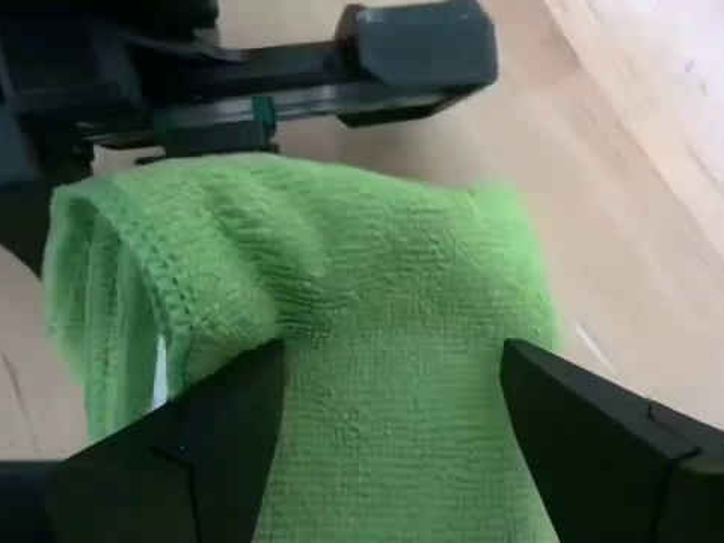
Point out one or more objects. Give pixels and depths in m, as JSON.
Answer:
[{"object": "towel", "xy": [359, 272], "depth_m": 0.108}]

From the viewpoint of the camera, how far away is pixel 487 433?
0.383ft

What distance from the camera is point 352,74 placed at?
0.366 ft

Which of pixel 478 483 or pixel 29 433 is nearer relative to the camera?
pixel 478 483

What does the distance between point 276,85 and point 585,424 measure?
3.69 inches

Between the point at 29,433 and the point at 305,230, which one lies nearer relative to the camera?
the point at 305,230

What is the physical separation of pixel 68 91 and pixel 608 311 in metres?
0.146

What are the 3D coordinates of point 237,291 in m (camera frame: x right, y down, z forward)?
(-0.024, 0.004, 0.094)

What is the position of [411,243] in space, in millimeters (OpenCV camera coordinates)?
(11, -6, 109)

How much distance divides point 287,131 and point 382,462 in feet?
0.359

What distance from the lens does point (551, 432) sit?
0.087m

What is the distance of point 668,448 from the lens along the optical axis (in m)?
0.062

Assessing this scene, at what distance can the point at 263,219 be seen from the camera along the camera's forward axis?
0.315 ft

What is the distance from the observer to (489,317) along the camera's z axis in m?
0.116

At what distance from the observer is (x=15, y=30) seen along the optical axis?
0.088 m

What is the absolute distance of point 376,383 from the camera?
113 millimetres

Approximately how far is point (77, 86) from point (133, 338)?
4.9 centimetres

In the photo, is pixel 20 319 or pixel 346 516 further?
pixel 20 319
